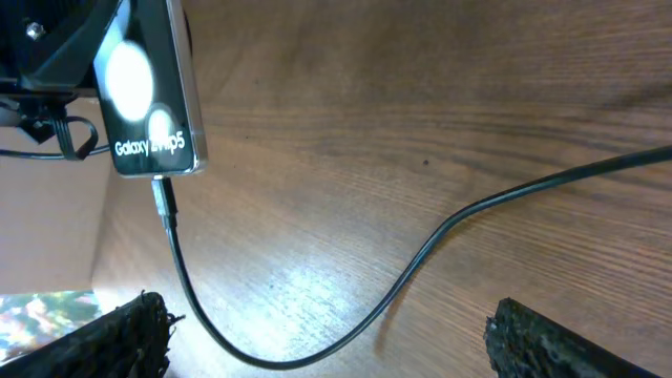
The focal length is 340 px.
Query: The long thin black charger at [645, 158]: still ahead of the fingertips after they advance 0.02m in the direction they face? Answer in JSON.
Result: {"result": true}
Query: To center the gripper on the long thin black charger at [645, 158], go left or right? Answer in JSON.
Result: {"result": "right"}
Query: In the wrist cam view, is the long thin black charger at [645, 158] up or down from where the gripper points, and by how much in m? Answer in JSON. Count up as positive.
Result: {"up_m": 0.027}
